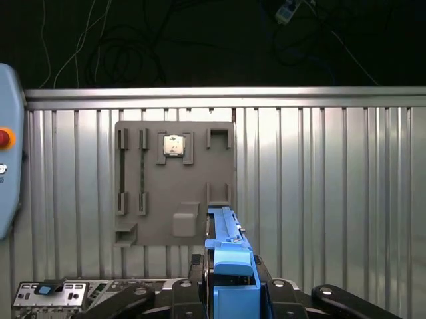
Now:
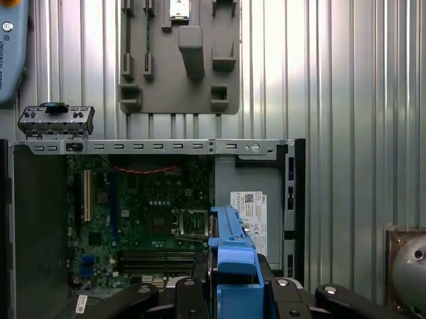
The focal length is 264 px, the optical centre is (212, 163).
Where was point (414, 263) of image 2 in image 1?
out of view
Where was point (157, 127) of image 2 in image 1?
[152, 259]
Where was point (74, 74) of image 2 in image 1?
[68, 206]
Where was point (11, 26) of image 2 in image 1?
[5, 168]
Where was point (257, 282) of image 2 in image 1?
on the gripper
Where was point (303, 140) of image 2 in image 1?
out of view
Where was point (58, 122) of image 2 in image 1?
[53, 305]
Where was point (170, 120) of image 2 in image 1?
[165, 252]
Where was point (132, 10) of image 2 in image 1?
[126, 147]
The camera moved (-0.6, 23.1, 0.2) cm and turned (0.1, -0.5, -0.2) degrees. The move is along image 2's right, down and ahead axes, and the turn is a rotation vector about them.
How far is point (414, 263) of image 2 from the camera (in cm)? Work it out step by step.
Same point in image 1: out of view, so can't triangulate
Estimated depth ≈ 42.9 cm
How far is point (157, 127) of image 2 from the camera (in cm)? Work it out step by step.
Same point in image 1: (152, 259)
Lens distortion: small
Without the rotation = (152, 259) rotated by (-0.1, 0.5, 0.2) degrees = (154, 259)
Shift in y = 259 - 127 = 132 px
Pixels from centre = 259 - 163 = 96 px
Depth = (focal length × move down - pixels from centre × move ahead) / shift = (264 × 23.1 - 96 × 0.2) / 132 = (6098.4 - 19.2) / 132 = 6079.2 / 132 = 46.1 cm
